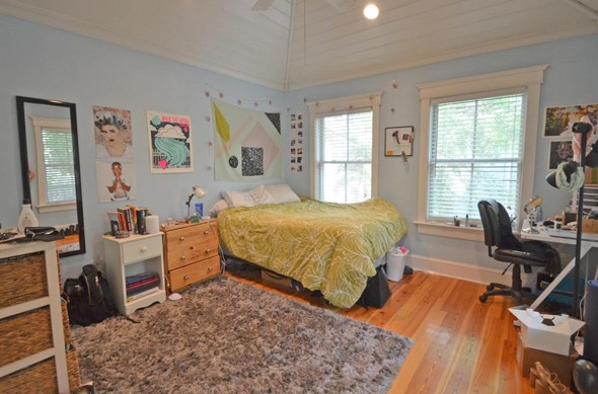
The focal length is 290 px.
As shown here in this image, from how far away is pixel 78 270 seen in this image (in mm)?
2596

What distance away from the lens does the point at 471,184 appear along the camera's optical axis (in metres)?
3.20

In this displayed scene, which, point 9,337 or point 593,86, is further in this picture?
point 593,86

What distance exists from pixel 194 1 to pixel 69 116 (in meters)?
1.52

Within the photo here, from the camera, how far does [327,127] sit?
13.8 feet

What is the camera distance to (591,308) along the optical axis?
1.59 m

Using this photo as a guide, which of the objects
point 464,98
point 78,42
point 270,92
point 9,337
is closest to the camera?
point 9,337

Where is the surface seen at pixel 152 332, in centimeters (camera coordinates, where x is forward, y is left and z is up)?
(223, 112, -104)

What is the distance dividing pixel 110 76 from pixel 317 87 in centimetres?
259

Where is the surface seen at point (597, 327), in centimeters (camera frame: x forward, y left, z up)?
(155, -156, -68)

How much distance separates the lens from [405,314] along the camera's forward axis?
252cm

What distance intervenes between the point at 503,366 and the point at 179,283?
106 inches

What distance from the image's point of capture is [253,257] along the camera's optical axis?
3.11 m

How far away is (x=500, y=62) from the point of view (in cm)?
291

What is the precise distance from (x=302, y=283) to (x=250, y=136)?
230 centimetres

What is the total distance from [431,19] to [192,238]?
10.5 feet

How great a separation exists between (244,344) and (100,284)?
55.0 inches

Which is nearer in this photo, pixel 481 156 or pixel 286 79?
pixel 481 156

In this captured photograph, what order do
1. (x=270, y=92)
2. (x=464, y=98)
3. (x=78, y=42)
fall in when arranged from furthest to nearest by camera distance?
(x=270, y=92) → (x=464, y=98) → (x=78, y=42)

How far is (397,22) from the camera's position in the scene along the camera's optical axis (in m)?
2.92

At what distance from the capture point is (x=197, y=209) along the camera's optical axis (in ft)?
11.1

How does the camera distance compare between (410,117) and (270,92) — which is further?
(270,92)

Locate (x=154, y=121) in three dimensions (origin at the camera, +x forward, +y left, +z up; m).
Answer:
(3.02, 1.52, 0.80)
